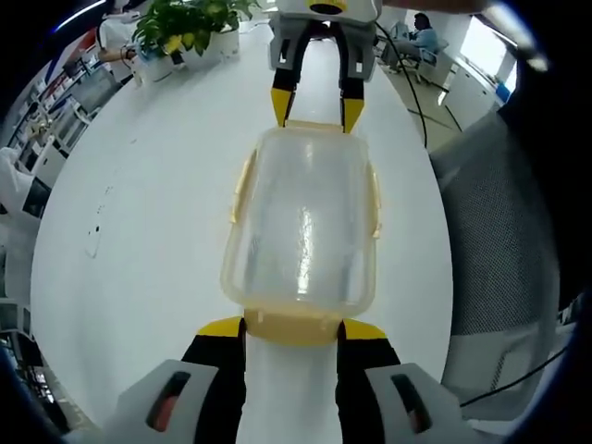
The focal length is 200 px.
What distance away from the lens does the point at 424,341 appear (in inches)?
6.89

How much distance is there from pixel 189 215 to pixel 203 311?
124 millimetres

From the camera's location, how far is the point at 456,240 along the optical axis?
24.3 cm

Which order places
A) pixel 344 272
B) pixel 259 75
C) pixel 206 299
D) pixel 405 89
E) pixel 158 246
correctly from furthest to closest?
1. pixel 405 89
2. pixel 259 75
3. pixel 158 246
4. pixel 206 299
5. pixel 344 272

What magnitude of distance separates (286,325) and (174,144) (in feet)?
1.124

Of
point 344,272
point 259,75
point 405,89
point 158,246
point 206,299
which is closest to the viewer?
point 344,272

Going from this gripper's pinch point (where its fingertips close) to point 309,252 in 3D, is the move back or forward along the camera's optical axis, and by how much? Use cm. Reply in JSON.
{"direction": "forward", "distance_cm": 5.3}

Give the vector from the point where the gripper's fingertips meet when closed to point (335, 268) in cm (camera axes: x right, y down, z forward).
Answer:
(4.1, -1.4, 5.0)

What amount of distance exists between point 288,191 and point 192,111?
31.7 cm

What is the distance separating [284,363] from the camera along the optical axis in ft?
0.566

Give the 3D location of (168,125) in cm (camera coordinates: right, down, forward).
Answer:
(-25.9, -21.7, 30.6)

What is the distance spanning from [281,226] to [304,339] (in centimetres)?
10.6

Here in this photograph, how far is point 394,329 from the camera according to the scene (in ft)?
0.603

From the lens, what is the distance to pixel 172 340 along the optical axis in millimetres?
176

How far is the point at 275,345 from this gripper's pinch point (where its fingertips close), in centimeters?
9.2

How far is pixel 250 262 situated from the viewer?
0.174m

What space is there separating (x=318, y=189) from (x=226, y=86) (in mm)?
378

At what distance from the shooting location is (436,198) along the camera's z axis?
9.70 inches

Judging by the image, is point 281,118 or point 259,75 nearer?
point 281,118

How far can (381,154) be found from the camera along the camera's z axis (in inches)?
10.67

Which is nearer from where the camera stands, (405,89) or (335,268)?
(335,268)

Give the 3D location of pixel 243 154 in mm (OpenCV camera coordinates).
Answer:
(-72, -108, 266)

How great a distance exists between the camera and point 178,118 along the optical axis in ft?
1.022

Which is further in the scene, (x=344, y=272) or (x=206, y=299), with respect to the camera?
(x=206, y=299)

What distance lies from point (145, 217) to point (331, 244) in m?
0.262

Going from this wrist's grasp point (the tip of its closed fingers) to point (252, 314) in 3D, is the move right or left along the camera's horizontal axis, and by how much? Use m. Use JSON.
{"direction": "left", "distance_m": 0.022}

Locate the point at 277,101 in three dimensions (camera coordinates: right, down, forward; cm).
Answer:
(-1.6, -12.7, 16.4)
